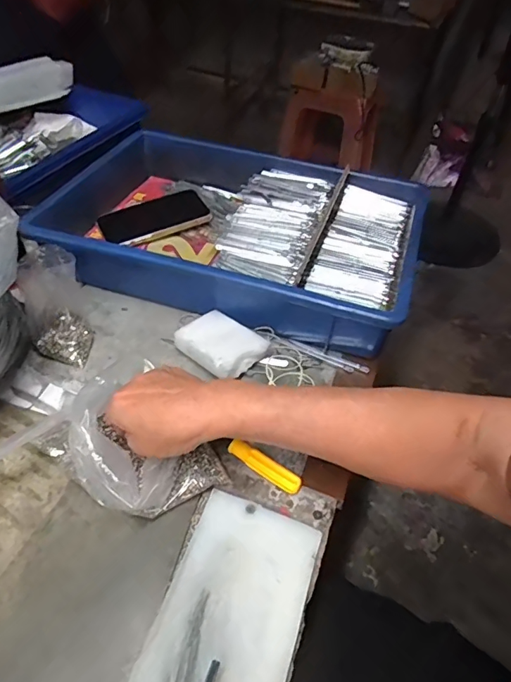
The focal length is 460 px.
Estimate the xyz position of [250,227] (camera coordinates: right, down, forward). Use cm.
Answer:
(-0.7, -13.9, 57.2)

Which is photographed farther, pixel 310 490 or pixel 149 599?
pixel 310 490

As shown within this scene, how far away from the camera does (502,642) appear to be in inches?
33.83

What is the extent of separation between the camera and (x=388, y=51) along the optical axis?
5.136 feet

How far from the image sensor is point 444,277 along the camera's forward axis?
1.560 meters

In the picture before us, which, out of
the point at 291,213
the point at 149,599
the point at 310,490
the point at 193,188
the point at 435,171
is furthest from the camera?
the point at 435,171

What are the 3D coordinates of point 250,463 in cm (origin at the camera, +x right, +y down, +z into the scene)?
(-0.5, 10.5, 39.9)

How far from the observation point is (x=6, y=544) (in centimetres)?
35.0

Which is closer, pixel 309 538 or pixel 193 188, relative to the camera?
pixel 309 538

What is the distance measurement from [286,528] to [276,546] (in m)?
0.017

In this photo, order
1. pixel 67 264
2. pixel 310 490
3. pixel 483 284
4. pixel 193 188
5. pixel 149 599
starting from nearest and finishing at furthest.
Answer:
1. pixel 149 599
2. pixel 310 490
3. pixel 67 264
4. pixel 193 188
5. pixel 483 284

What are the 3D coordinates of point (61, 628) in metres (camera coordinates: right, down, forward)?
(-0.130, 0.193, 0.312)

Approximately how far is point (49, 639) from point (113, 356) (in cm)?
25.4

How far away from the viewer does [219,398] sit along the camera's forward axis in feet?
1.094

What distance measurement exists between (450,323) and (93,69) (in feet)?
4.010

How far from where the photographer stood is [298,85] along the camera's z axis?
1.528 metres

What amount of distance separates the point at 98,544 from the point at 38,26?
96.1 cm

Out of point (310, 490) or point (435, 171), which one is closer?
point (310, 490)

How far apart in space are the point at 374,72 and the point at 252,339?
133.6 cm

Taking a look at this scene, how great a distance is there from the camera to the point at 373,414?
31.7 cm

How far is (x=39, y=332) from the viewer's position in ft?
1.568

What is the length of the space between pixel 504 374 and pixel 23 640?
133.9 cm

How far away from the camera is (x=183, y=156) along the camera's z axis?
69.3 cm
